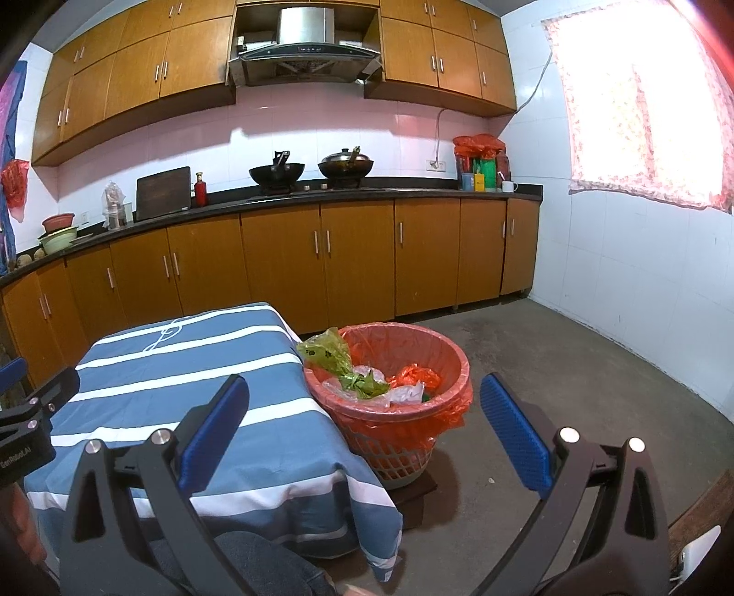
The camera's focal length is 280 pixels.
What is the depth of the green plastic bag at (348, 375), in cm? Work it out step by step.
Actual span ≈ 13.9 cm
Edge pixels: (312, 336), (370, 398)
Apparent span = √((370 − 312)² + (398 − 336)²) = 85 px
Depth = focal length × actual span / apparent span = 280 × 13.9 / 85 = 45.8 cm
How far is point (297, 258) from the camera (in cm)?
131.3
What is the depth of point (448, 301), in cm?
167.8
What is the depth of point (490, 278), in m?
1.716
